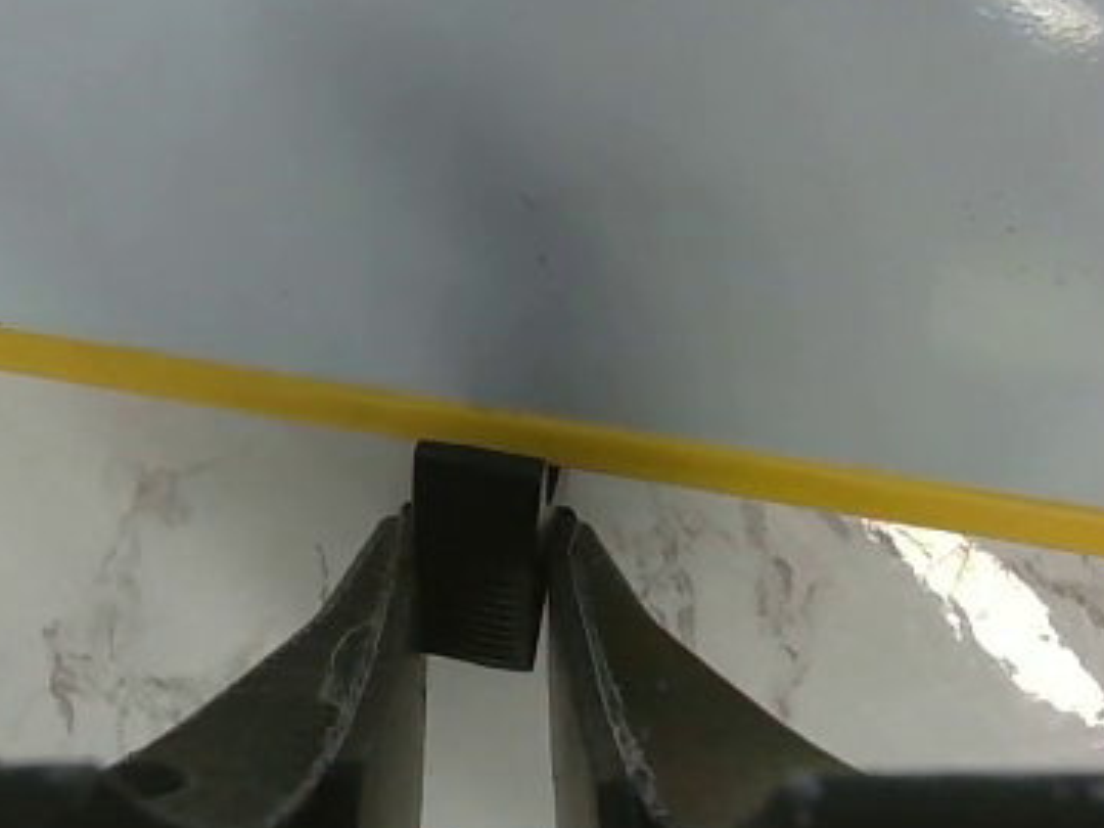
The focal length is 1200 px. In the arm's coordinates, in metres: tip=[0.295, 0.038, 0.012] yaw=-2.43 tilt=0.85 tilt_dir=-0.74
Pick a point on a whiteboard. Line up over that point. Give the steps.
Whiteboard: at (915, 62)
Going straight down, the gripper lands at: (488, 553)
Offset right in the image ≈ 0.053 m
Offset up in the image ≈ 0.060 m
Image right, in the arm's axes = (cos(yaw), sin(yaw)) = (cos(-2.43), sin(-2.43)) = (-0.757, -0.653)
Image up, in the arm's axes = (-sin(yaw), cos(yaw)) = (0.653, -0.757)
Move = offset right · image right + offset up · image up = 0.053 · (-0.757, -0.653) + 0.060 · (0.653, -0.757) = (-0.001, -0.080) m
Goal = tip + move = (0.295, 0.038) + (-0.001, -0.080) = (0.294, -0.042) m
Length of the move = √((-0.001)² + (-0.080)²) = 0.080 m
Already lined up (within 0.02 m)? 0.080 ≥ 0.02, so no
